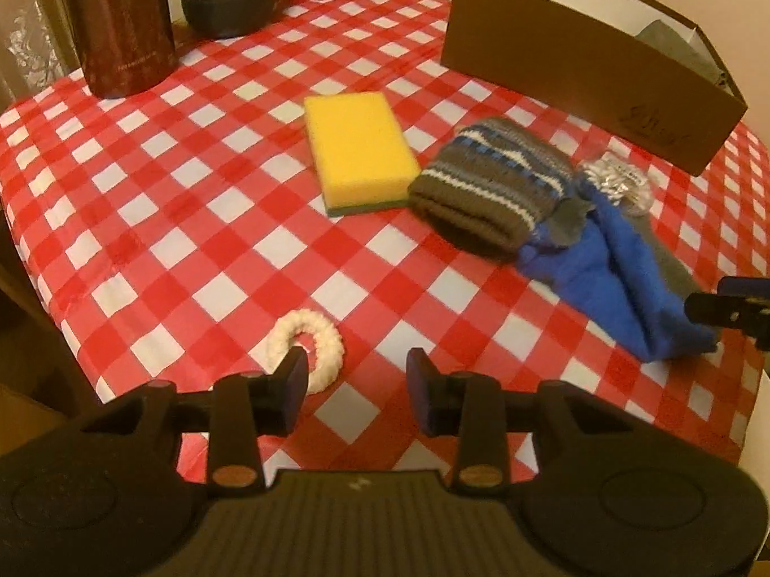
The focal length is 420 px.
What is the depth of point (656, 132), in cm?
35.8
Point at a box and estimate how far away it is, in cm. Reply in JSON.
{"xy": [538, 25], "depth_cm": 33.7}
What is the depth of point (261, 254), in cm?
28.1
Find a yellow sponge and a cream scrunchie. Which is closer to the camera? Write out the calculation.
Yellow sponge: pixel (365, 162), depth ≈ 29.3 cm
Cream scrunchie: pixel (300, 320), depth ≈ 23.8 cm
Compare the depths: 23.8 < 29.3
Answer: cream scrunchie
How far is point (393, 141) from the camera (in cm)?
30.8
